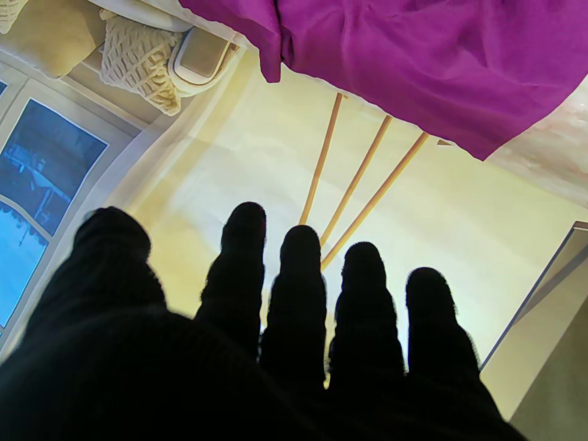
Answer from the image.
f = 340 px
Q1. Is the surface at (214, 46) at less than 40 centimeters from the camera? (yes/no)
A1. No

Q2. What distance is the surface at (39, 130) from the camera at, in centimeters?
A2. 68.6 centimeters

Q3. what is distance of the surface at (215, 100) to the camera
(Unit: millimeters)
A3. 680 millimeters

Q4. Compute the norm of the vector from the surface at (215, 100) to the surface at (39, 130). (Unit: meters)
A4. 0.387 meters

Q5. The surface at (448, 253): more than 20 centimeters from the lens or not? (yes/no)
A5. Yes

